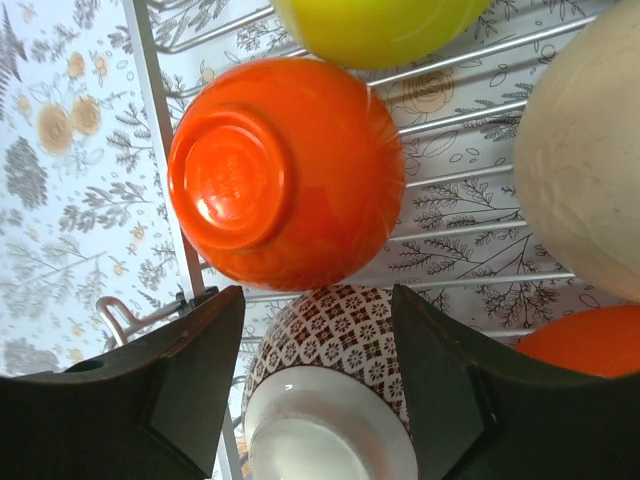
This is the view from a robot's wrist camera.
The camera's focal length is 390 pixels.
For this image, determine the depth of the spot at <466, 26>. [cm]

15.4 centimeters or so.

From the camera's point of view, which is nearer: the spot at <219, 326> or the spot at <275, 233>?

The spot at <219, 326> is nearer.

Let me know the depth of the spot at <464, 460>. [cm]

The depth is 7.7 centimeters.

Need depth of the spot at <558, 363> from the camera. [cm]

The depth is 13.9 centimeters.

